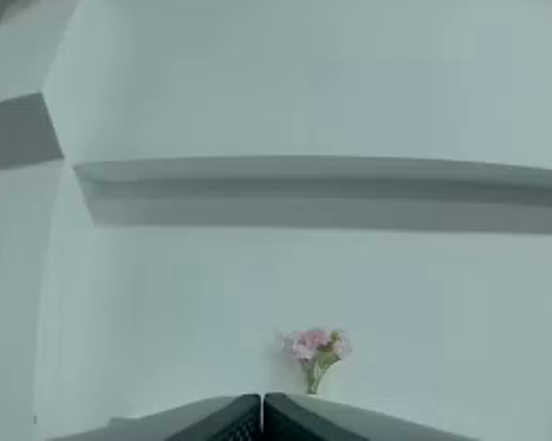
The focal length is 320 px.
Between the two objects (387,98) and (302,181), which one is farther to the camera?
(302,181)

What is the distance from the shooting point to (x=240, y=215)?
0.92 meters

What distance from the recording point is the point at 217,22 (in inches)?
36.34

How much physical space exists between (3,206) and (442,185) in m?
1.32

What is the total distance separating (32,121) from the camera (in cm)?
74.0

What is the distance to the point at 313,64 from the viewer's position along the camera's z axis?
854 mm

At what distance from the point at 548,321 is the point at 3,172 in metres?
1.73

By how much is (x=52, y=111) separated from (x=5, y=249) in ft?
1.34

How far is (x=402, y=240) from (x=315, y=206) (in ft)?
0.87

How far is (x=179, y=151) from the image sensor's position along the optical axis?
815mm

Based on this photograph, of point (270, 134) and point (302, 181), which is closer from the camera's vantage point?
point (270, 134)

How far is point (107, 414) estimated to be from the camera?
789 millimetres

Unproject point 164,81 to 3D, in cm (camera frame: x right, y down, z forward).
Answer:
(-32.5, -41.2, 87.8)

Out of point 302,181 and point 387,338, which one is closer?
point 387,338

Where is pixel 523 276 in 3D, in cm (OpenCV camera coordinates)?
(73.5, 15.9, 80.9)

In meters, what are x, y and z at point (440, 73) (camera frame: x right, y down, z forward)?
(0.469, -0.425, 0.823)

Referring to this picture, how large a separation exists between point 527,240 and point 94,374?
137.4 cm

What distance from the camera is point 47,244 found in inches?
29.06

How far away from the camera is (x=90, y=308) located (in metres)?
0.88

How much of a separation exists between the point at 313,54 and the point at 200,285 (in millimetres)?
733

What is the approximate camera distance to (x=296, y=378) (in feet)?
2.59
